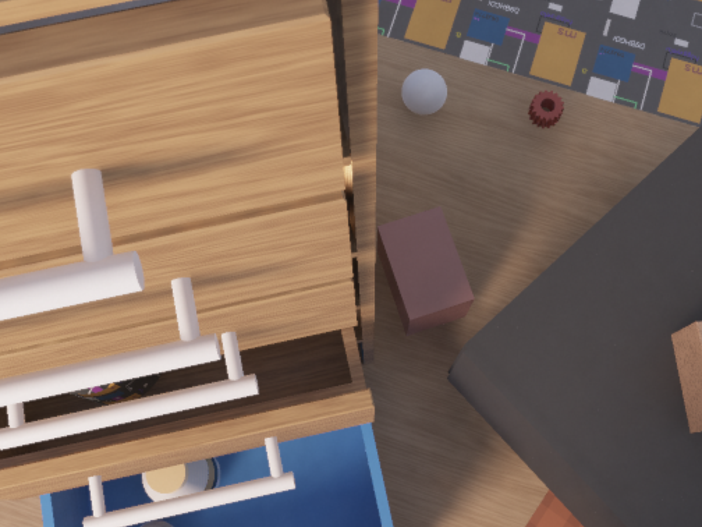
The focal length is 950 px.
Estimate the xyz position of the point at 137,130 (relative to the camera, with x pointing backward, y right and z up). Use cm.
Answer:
(-24.1, -5.4, 3.4)

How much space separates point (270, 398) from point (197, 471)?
0.311ft

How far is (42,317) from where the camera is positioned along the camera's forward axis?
0.40 metres

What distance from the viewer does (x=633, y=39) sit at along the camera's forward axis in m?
1.93

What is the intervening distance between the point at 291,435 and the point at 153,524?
7.75 inches

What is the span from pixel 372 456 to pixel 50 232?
0.47 metres

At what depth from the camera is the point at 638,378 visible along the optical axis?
2.248ft

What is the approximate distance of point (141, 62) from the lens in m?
0.21

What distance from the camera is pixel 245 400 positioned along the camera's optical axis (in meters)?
0.70

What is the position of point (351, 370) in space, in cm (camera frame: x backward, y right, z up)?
(-61.1, 0.0, -6.8)

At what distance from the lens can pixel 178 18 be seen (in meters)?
0.21

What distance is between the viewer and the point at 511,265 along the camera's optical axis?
0.87 meters

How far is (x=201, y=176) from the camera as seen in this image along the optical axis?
0.28 m

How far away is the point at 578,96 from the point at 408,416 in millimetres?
347

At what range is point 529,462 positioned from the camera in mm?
804

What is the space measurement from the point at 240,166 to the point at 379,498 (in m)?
0.49

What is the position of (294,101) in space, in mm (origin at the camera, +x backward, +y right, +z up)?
(-244, -15, 42)
